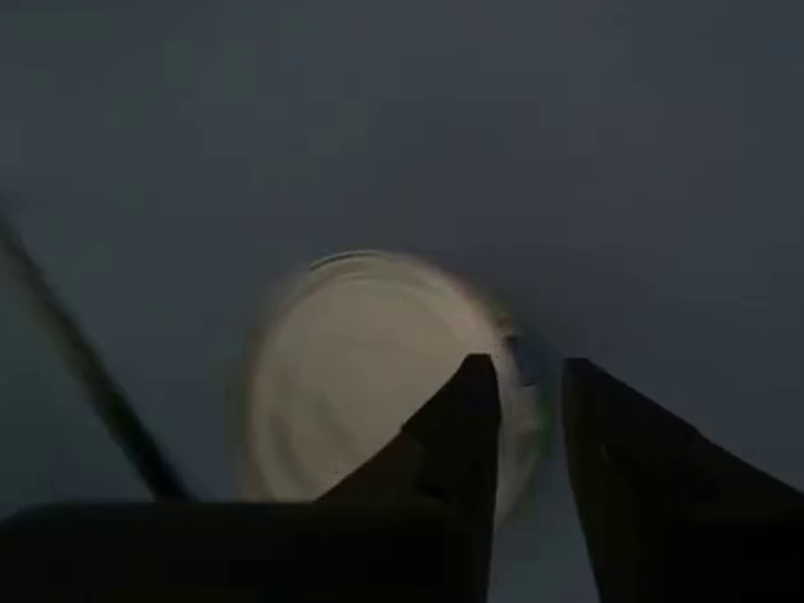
Query: L/R offset to the tin at <366, 378> from the tips in m? Answer in JSON. Count right as positive.
Result: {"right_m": -0.04}
Query: How far must I push the gripper forward so the fingertips line up with the tin at <366, 378> in m? Answer in JSON.
Result: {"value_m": 0.03}
